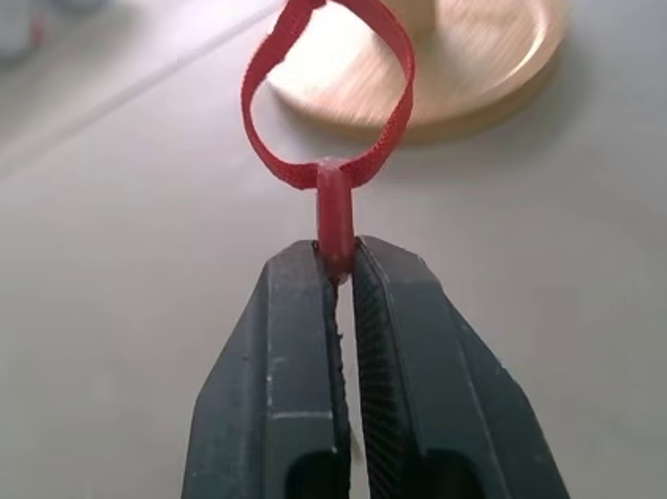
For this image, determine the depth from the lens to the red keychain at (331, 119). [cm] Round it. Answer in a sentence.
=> The red keychain at (331, 119) appears at a camera distance of 26 cm.
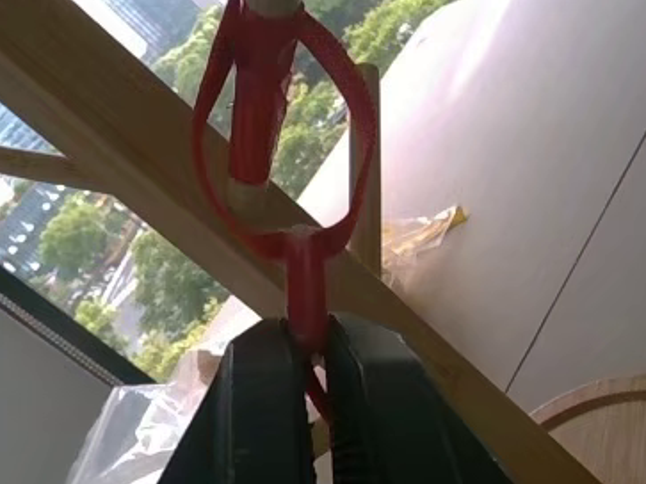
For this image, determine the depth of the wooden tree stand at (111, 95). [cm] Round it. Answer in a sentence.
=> The wooden tree stand at (111, 95) appears at a camera distance of 16 cm.
